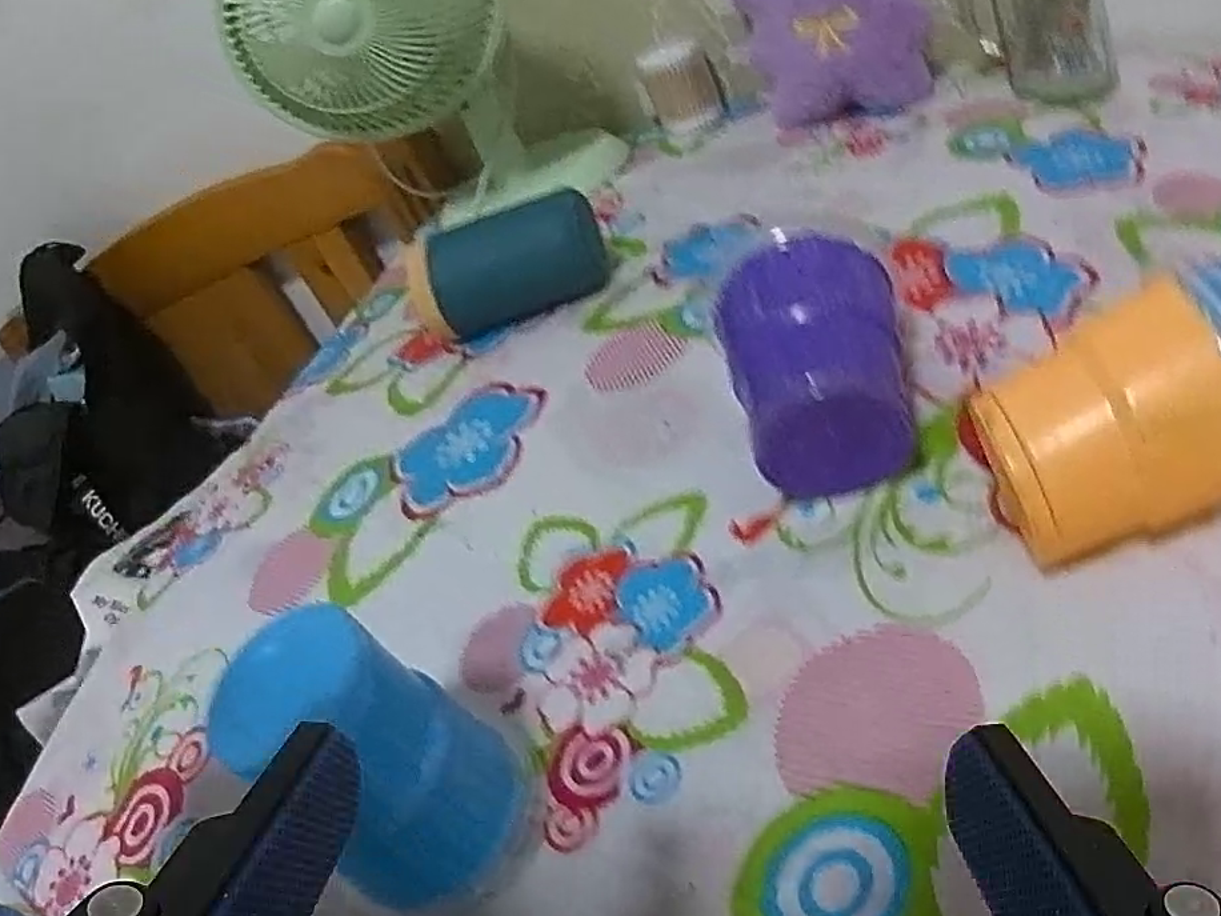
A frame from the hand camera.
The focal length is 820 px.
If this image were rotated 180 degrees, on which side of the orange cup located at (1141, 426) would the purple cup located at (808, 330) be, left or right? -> Right
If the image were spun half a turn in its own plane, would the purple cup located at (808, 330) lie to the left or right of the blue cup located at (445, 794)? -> Left
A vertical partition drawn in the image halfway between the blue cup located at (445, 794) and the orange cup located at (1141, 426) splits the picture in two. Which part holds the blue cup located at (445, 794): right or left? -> Left
